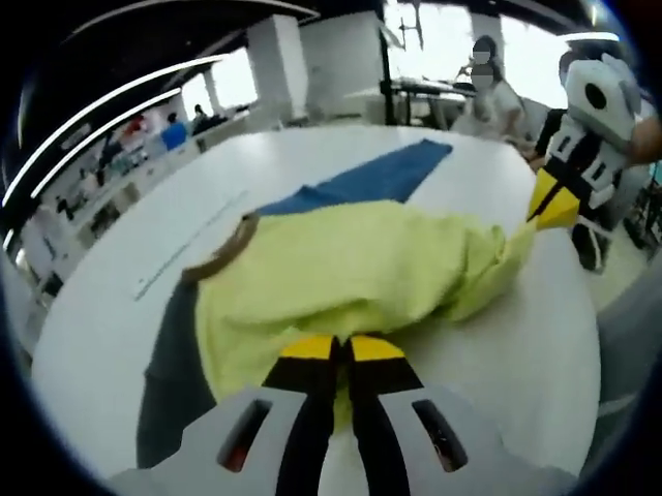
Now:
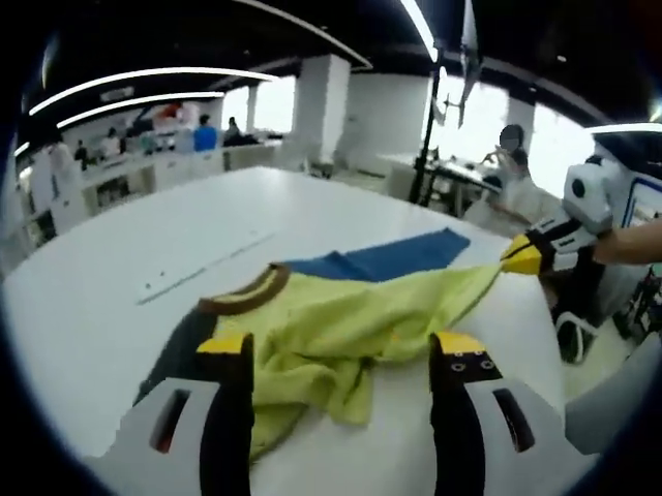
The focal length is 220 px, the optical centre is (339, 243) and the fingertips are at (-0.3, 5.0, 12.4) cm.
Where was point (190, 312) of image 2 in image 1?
[176, 288]
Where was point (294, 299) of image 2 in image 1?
[265, 242]
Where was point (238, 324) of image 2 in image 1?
[218, 285]
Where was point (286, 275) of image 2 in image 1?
[255, 222]
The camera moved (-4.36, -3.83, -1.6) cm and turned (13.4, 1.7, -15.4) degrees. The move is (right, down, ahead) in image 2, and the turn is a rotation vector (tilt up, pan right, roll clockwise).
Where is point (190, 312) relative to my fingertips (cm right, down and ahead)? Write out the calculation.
Match in image 1: (176, 288)
Lens distortion: too large to triangulate
Depth: about 21.2 cm
Right of the camera: about -18.1 cm
Down from the camera: about 8.4 cm
Offset = (right, down, depth) - fingertips = (-18.1, 8.4, 21.2) - (-0.3, 5.0, 12.4) = (-17.8, 3.4, 8.8) cm
If I closed now, would that point be between the fingertips? no
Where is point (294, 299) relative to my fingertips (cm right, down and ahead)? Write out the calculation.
Match in image 1: (265, 242)
Lens distortion: small
Corrected for the turn = (265, 242) rotated by (-13.4, -1.7, 15.4) degrees = (252, 273)
Shift in x = 252 - 294 = -42 px
Pixels from centre = 252 - 339 = -87 px
Depth = (focal length * move right - pixels from centre * move ahead) / shift = (220 * (-4.36) - (-87) * (-1.6)) / (-42) = (-959.2 - 139.2) / (-42) = -1098.4 / (-42) = 26.2 cm
Right of the camera: about -5.6 cm
Down from the camera: about 6.9 cm
Offset = (right, down, depth) - fingertips = (-5.6, 6.9, 26.2) - (-0.3, 5.0, 12.4) = (-5.3, 1.9, 13.8) cm
If I closed now, would that point be between the fingertips? no
